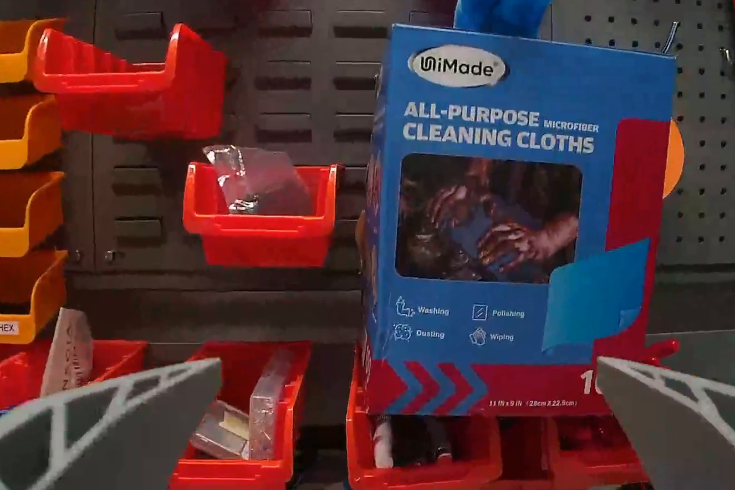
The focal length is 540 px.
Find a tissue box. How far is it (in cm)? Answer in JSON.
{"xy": [509, 244], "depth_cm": 32.6}
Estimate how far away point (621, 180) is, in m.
0.330
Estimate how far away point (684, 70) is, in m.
0.544
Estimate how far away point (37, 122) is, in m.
0.444
